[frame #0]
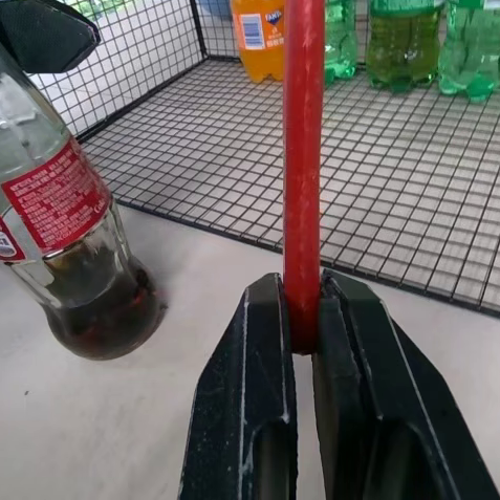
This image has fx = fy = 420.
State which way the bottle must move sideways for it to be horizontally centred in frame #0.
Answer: Right.
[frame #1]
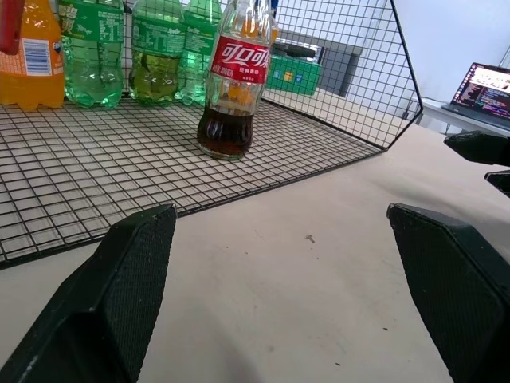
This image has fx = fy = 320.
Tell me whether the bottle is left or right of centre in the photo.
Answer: Left.
